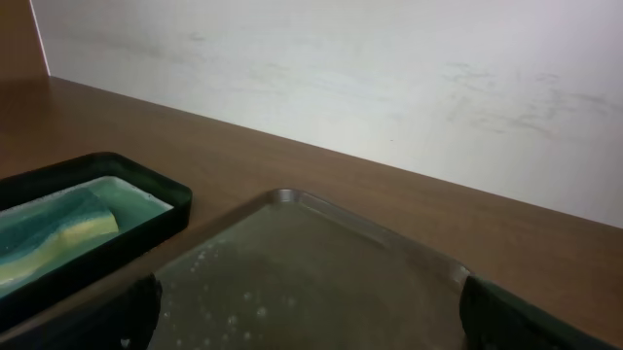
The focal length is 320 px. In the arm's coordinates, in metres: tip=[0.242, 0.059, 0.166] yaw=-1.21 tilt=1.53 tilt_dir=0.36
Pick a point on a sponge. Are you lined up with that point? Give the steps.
Sponge: at (53, 225)
Spot straight below the gripper: below the image
Error right in the image: about -0.249 m
Error up in the image: about 0.192 m
Image right, in the arm's axes = (cos(yaw), sin(yaw)) = (cos(-1.21), sin(-1.21)) = (0.353, -0.936)
Image up, in the arm's axes = (-sin(yaw), cos(yaw)) = (0.936, 0.353)
Move = error right * image right + error up * image up = -0.249 * (0.353, -0.936) + 0.192 * (0.936, 0.353) = (0.092, 0.301) m
New position = tip + move = (0.242, 0.059) + (0.092, 0.301) = (0.334, 0.360) m
Distance to move = sqrt(0.092^2 + 0.301^2) = 0.315 m
Lined up (within 0.02 m)? 0.315 >= 0.02, so no
